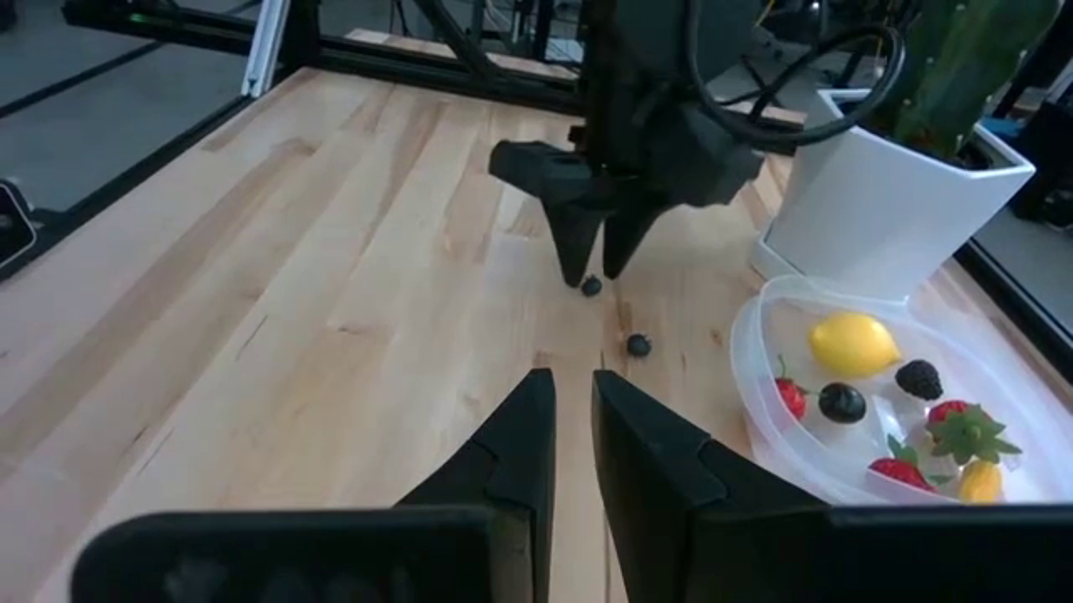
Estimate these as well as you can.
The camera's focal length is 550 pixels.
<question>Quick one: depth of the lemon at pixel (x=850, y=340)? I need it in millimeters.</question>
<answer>Approximately 354mm.</answer>
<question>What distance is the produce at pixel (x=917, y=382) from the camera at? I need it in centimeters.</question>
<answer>Approximately 35.6cm.</answer>
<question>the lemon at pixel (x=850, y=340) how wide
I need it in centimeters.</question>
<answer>Approximately 4.4cm.</answer>
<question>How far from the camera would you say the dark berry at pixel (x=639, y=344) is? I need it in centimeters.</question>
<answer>Approximately 36.2cm.</answer>
